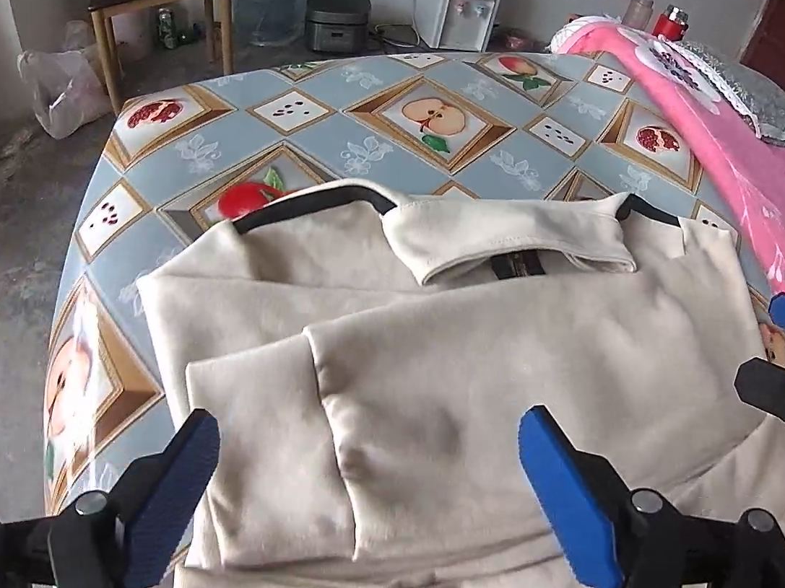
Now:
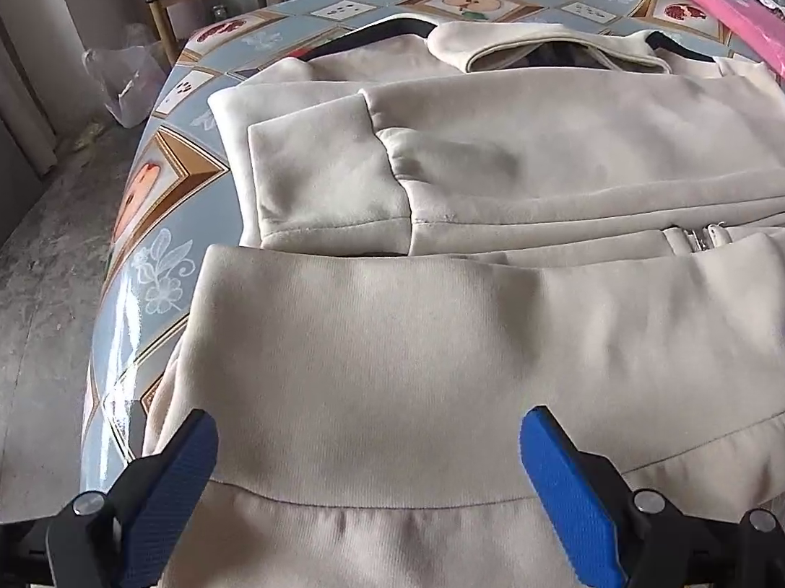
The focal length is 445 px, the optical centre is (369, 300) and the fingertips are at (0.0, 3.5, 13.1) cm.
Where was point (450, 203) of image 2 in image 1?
[392, 519]
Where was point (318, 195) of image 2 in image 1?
[267, 489]
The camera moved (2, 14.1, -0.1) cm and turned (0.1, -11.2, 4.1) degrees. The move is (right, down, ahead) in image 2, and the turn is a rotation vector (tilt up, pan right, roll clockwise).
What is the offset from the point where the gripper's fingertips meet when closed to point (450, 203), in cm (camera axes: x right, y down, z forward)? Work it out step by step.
Same point in image 1: (392, 519)
Lens distortion: too large to triangulate
Depth by eye: about 18.2 cm
Right of the camera: about 3.4 cm
Down from the camera: about -4.1 cm
From the fingertips = (right, down, depth) - fingertips = (3.4, -4.1, 18.2) - (0.0, 3.5, 13.1) = (3.4, -7.6, 5.1) cm
Would the fingertips close on that exact spot? no
